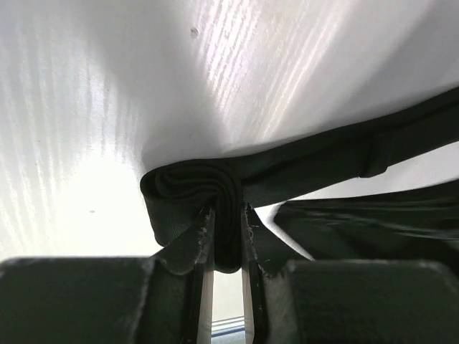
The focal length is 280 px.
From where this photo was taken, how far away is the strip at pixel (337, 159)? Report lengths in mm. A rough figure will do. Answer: 172
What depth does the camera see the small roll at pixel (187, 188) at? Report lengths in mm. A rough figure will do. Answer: 153
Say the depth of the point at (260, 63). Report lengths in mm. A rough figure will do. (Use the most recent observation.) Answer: 127
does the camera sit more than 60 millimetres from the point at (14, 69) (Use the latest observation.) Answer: Yes.
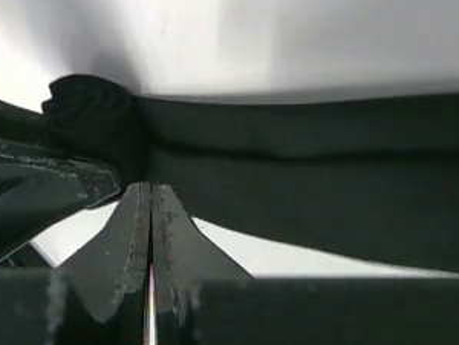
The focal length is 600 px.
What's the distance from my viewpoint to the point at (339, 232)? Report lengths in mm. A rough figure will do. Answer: 193
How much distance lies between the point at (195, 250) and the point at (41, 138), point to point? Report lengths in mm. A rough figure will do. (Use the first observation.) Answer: 95
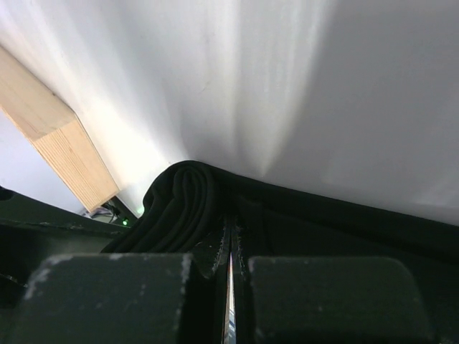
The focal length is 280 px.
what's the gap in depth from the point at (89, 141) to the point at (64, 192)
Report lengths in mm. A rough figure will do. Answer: 381
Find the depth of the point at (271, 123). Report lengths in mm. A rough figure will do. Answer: 88
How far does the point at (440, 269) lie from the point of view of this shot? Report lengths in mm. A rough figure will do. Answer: 73
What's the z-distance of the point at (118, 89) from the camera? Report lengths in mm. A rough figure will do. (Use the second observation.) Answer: 230
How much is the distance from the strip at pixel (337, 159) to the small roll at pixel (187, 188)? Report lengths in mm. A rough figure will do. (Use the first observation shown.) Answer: 92
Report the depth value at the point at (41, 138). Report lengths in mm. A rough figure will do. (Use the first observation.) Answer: 125
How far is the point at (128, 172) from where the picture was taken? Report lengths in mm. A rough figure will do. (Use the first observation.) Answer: 153
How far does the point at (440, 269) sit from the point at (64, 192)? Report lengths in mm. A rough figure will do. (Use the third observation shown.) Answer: 825
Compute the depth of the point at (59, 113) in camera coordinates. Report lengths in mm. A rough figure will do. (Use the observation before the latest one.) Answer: 217
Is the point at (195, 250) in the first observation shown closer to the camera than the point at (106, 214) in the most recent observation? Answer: Yes.
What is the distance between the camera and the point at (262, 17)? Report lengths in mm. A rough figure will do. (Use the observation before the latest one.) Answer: 162
